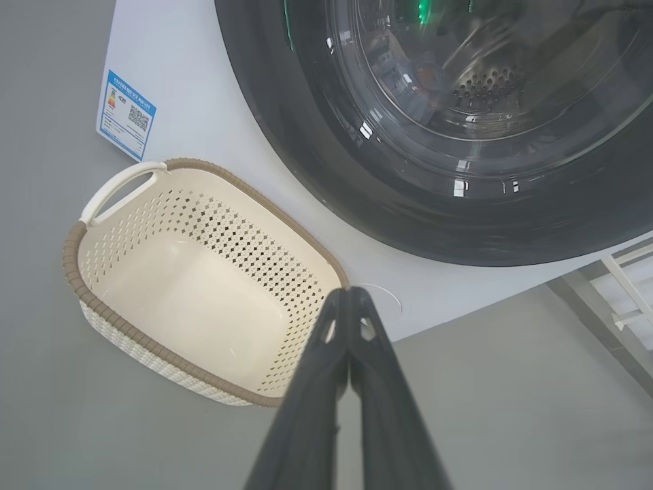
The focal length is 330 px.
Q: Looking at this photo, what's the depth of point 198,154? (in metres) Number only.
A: 0.442
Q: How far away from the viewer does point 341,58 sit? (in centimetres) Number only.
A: 32.2
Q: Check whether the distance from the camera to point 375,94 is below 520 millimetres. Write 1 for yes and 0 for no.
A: 1
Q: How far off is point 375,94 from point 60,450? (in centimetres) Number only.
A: 46.2
